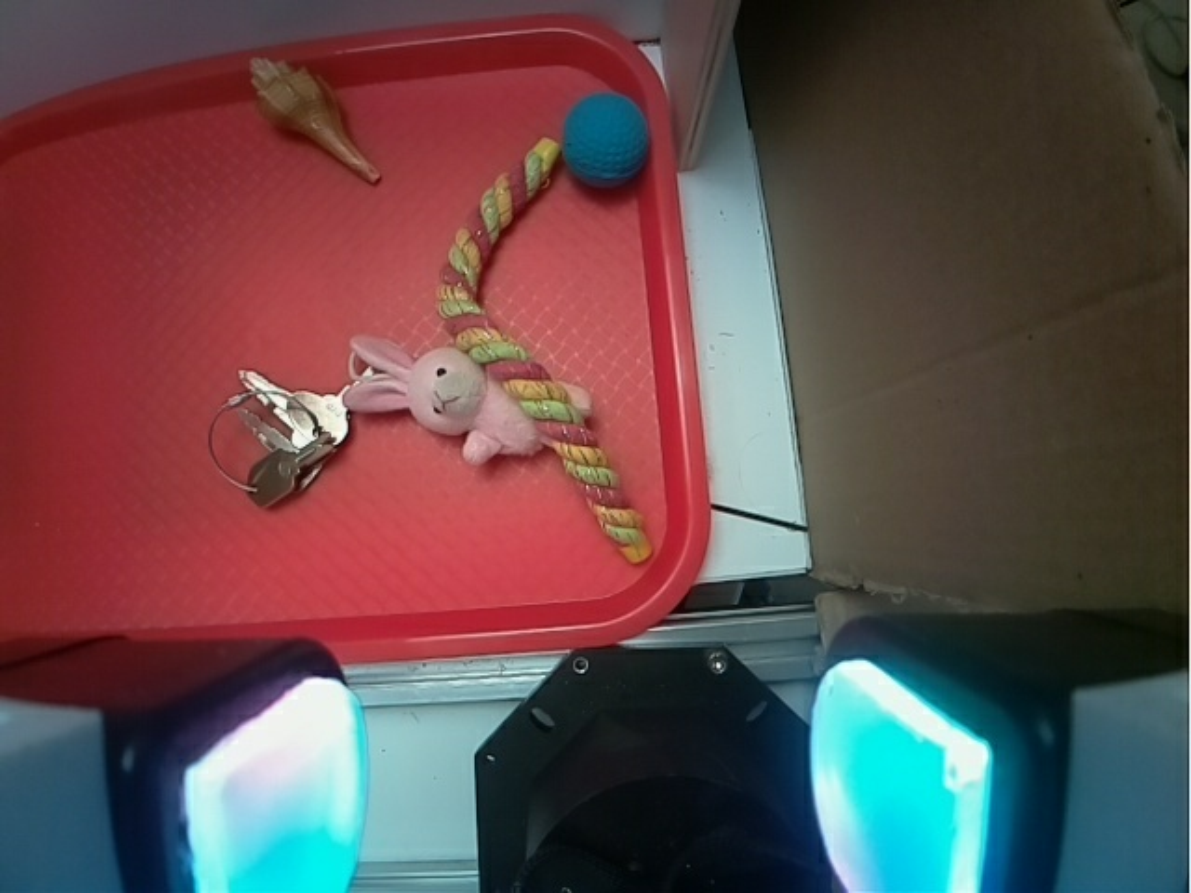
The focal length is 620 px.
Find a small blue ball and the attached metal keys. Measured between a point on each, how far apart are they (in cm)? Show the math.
Small blue ball: at (609, 138), depth: about 27.6 cm
Attached metal keys: at (281, 441), depth: about 29.4 cm
Offset in the image plane: about 20.9 cm
Depth offset = 29.4 - 27.6 = 1.8 cm
Distance = sqrt(offset in the image plane^2 + depth offset^2) = sqrt(20.9^2 + 1.8^2) = 21.0 cm
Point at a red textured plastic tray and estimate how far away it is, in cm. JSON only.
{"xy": [147, 278], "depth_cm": 30.7}
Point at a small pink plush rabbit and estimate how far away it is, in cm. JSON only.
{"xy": [441, 391], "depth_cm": 25.8}
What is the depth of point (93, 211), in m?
0.310
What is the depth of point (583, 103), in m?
0.279
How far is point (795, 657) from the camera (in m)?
0.288
